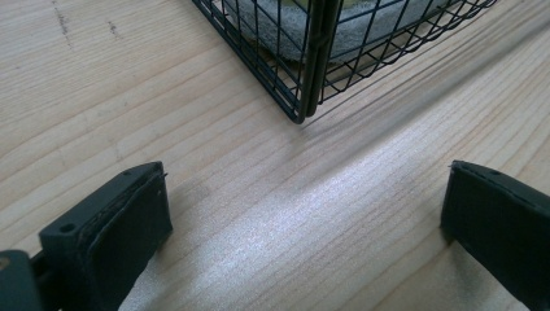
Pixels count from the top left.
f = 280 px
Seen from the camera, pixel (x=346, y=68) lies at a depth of 5 in.
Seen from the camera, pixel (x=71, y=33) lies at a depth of 6 in.
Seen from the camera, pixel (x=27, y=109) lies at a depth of 5 in.
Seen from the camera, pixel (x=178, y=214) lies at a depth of 4 in.
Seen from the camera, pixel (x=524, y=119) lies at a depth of 5 in.
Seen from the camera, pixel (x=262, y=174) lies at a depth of 4 in.
